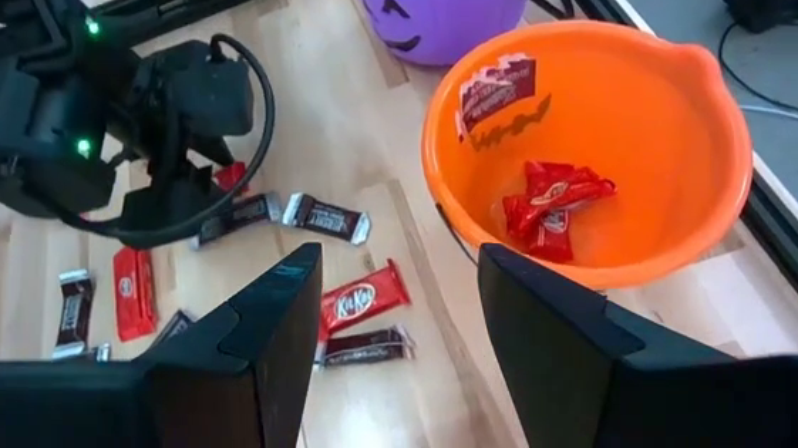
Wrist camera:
Hooking the orange bucket seen at (579, 93) and towing it rightward across the picture would take it which way, toward the centre or away from the centre? Format: JSON -> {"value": "away from the centre"}
A person stands in front of the camera, facing it. Which of their hands, left or right, is nearer to the red candy bar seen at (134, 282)? Format: JSON -> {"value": "right"}
If the camera swivels sideways, in which direction, left or right, does the orange bucket seen at (579, 93) get centred before it is lost? Format: JSON -> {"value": "right"}
